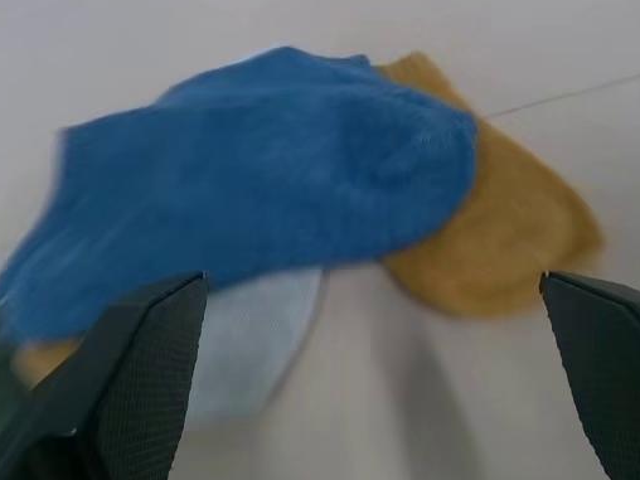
[request] Between pixel [455, 475] and pixel [445, 170], what's closest to the camera?
[reply] Pixel [455, 475].
[request] Between pixel [594, 77] and pixel [258, 381], what's closest to the camera?
[reply] Pixel [258, 381].
[request] Between pixel [451, 389] and pixel [126, 313], what's closest to the camera?
[reply] Pixel [126, 313].
[request] How far off is pixel [261, 106] from whoever took this picture?
[reply] 19.0 cm.
[request] I want to know how far pixel [451, 389] is from pixel [445, 170].
[reply] 7.4 cm.
[request] Find the distance between pixel [261, 106] and pixel [126, 313].
[reply] 13.0 cm.
